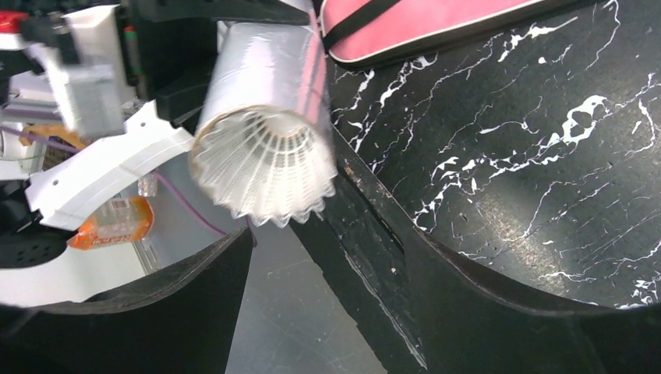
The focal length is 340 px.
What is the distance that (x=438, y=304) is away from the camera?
0.340 ft

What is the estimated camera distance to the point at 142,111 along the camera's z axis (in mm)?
392

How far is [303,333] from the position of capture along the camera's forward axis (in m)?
0.501

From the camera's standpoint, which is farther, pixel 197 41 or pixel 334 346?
pixel 334 346

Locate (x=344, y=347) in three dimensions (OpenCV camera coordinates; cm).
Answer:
(1.9, 21.3, 45.6)

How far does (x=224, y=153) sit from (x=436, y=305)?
4.39 inches

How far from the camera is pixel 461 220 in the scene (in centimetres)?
35.0

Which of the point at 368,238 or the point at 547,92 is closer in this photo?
the point at 547,92

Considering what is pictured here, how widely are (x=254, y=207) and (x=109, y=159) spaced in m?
0.312

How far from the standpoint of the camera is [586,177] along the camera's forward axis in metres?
0.284

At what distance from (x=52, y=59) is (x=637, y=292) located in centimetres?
42.6

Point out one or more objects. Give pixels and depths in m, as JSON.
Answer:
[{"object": "white feather shuttlecock", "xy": [265, 167], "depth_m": 0.170}]

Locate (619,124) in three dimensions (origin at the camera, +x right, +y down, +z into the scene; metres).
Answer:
(0.233, -0.054, 0.269)

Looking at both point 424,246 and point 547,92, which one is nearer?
point 424,246

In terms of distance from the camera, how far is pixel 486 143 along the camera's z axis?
0.330m

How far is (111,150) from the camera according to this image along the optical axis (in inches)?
15.26

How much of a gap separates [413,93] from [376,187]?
0.391 feet

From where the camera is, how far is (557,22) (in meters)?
0.288
